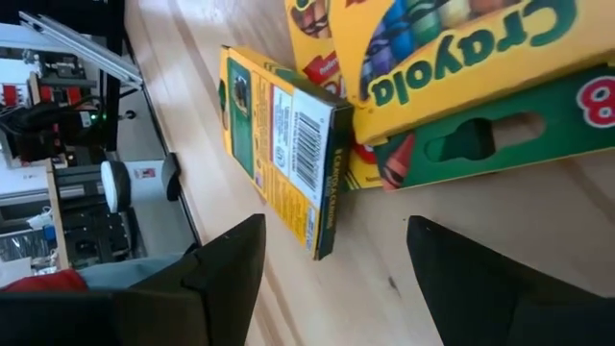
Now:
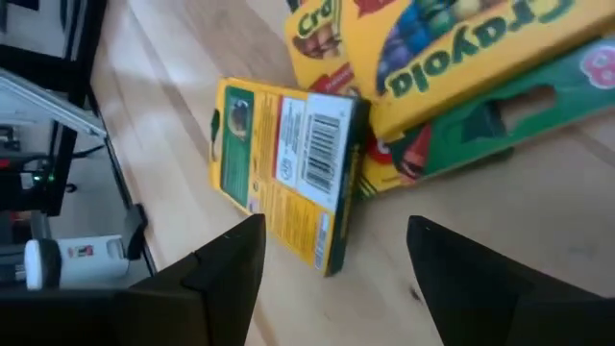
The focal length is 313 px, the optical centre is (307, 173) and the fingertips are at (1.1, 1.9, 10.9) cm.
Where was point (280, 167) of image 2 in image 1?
[275, 153]
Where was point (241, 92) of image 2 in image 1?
[240, 68]
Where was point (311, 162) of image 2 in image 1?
[299, 158]
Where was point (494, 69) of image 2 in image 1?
[476, 93]
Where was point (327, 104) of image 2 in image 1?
[309, 105]
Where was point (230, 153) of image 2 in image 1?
[237, 124]
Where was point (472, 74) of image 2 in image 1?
[453, 94]
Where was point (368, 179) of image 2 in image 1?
[354, 174]
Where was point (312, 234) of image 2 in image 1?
[303, 221]
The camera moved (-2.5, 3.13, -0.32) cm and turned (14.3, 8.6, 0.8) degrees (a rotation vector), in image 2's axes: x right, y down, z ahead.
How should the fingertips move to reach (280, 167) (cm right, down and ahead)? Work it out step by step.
Match in image 1: (275, 153)
Lens distortion: small
With the camera's turn undone = (275, 153) rotated by (-14.3, -8.6, -0.8) degrees = (226, 233)
Parallax in y = 233 - 167 = 66 px
Pixels from centre = 233 - 173 = 60 px
Depth = (focal length × move down - pixels from centre × move ahead) / parallax = (313 × 3.13 - 60 × (-0.32)) / 66 = (979.69 - (-19.2)) / 66 = 998.89 / 66 = 15.1 cm
Right of the camera = (x - centre x) × depth / focal length = (280 - 307) × 15.1 / 313 = -1.3 cm
Down from the camera = (y - centre y) × depth / focal length = (167 - 173) × 15.1 / 313 = -0.3 cm
Offset = (right, down, depth) - fingertips = (-1.3, -0.3, 15.1) - (1.1, 1.9, 10.9) = (-2.4, -2.2, 4.2) cm
Is that point where the fingertips would close? no
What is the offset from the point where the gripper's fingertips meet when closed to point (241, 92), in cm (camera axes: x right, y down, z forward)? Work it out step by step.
Match in image 1: (240, 68)
Lens distortion: small
With the camera's turn undone = (240, 68) rotated by (-14.3, -8.6, -0.8) degrees = (193, 148)
Parallax in y = 148 - 92 = 56 px
Pixels from centre = 148 - 173 = -25 px
Depth = (focal length × move down - pixels from centre × move ahead) / parallax = (313 × 3.13 - (-25) × (-0.32)) / 56 = (979.69 - 8) / 56 = 971.69 / 56 = 17.4 cm
Right of the camera = (x - centre x) × depth / focal length = (241 - 307) × 17.4 / 313 = -3.7 cm
Down from the camera = (y - centre y) × depth / focal length = (92 - 173) × 17.4 / 313 = -4.5 cm
Offset = (right, down, depth) - fingertips = (-3.7, -4.5, 17.4) - (1.1, 1.9, 10.9) = (-4.8, -6.4, 6.5) cm
Is that point where the fingertips would close? no
